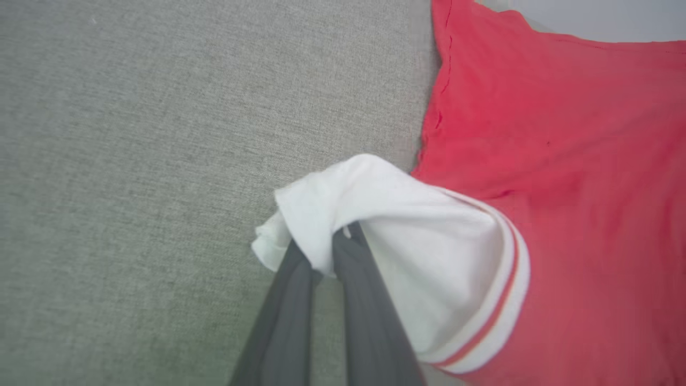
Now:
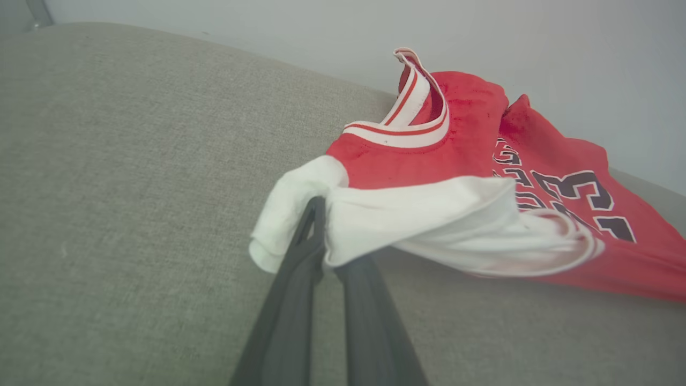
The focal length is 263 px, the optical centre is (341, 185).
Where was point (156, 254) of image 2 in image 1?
[168, 30]
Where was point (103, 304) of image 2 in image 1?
[128, 56]
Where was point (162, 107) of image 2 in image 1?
out of view
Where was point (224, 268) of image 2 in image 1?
[224, 47]
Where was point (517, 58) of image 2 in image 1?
out of view
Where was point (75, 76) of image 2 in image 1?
out of view
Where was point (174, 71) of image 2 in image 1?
out of view
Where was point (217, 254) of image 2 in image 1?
[218, 38]
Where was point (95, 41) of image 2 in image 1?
out of view
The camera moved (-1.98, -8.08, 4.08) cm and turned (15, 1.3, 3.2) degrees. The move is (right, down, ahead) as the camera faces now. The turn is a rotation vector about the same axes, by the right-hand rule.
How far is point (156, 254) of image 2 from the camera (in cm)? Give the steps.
In image 1: (168, 30)
Lens distortion: small
Without the rotation = (168, 30) rotated by (-15, -1.3, -3.2) degrees = (172, 119)
Disparity in y = 119 - 254 = -135 px
Pixels from centre = 119 - 185 = -66 px
Depth = (focal length · move down - pixels from centre · move ahead) / disparity = (263 · (-8.08) - (-66) · 4.08) / (-135) = (-2125.04 - (-269.28)) / (-135) = -1855.76 / (-135) = 13.7 cm
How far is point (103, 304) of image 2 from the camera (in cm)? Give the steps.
In image 1: (128, 56)
Lens distortion: too large to triangulate
Depth by eye ≈ 11.2 cm
